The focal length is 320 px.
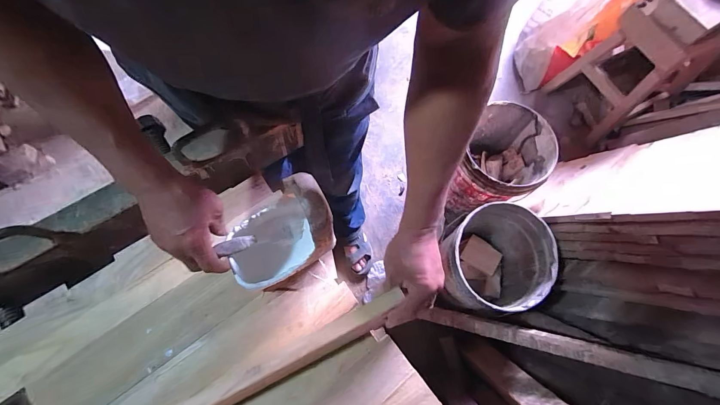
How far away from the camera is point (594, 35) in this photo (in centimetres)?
146.2

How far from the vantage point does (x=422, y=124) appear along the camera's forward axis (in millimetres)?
364

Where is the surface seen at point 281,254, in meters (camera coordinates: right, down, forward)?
(-0.124, 0.082, 0.505)

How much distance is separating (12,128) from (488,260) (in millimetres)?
1970

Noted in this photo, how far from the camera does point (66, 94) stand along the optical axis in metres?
0.297

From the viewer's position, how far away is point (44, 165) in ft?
4.244

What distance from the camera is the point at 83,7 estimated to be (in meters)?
0.212

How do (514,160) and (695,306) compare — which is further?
(514,160)

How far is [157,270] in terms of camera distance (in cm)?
51.9

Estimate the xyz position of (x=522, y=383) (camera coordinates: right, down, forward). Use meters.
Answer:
(0.450, 0.500, 0.882)

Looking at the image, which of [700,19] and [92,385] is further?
[700,19]

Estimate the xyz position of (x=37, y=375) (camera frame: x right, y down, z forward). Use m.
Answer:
(-0.461, 0.247, 0.455)

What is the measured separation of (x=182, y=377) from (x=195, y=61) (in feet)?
1.405

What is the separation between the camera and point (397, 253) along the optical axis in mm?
418

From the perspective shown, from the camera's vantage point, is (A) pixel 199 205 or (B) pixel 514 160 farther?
(B) pixel 514 160

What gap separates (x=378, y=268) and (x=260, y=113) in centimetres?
86.5

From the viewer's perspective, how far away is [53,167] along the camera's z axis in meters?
1.303

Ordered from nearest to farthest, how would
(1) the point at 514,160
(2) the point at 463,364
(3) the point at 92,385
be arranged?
1. (3) the point at 92,385
2. (2) the point at 463,364
3. (1) the point at 514,160

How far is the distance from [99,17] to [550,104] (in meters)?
1.790

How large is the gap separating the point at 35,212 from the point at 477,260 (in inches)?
67.49

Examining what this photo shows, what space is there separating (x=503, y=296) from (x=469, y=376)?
0.296 meters

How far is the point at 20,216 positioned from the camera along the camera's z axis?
123.4cm

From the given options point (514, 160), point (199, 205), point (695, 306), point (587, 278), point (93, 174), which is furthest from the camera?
point (93, 174)
